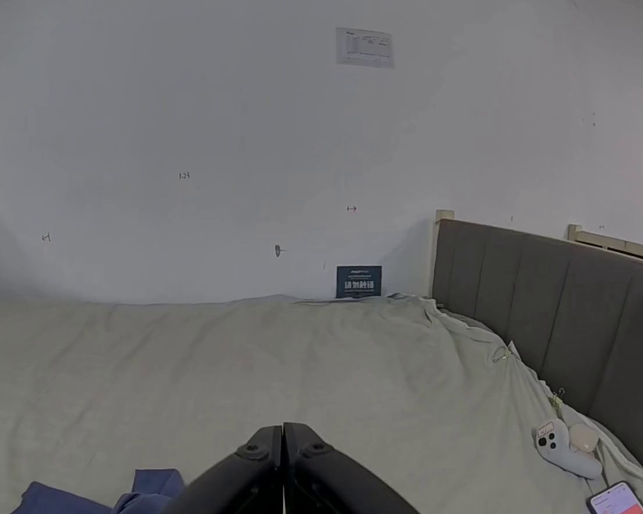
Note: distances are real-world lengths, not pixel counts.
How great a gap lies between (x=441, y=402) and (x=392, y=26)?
1322 mm

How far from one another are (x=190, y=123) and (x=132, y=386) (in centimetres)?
91.7

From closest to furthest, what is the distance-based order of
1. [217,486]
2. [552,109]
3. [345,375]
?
1. [217,486]
2. [345,375]
3. [552,109]

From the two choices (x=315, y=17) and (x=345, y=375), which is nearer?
(x=345, y=375)

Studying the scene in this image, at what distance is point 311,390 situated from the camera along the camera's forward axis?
23.42 inches

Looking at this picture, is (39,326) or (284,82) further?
(284,82)

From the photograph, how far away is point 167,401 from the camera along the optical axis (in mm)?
522

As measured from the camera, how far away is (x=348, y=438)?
461mm

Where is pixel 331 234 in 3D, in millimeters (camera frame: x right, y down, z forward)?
(38, -85, 1224)

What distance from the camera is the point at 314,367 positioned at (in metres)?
0.679

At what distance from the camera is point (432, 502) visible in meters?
0.335

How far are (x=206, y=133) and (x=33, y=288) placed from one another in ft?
3.331

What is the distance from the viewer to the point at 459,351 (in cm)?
72.4

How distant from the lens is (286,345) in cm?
78.9

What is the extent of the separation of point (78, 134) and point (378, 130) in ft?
3.830

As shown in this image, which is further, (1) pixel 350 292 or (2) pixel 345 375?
(1) pixel 350 292

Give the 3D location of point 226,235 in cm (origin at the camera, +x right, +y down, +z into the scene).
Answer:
(-34.4, -8.0, 116.6)

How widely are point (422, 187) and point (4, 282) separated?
1884mm

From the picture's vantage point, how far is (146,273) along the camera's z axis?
1.139 meters

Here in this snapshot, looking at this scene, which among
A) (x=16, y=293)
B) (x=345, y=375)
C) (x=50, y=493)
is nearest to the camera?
(x=50, y=493)

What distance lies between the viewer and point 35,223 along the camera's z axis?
3.370 feet

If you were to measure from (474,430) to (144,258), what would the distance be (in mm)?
1179

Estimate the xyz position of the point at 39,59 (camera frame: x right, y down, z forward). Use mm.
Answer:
(-1168, -897, 897)
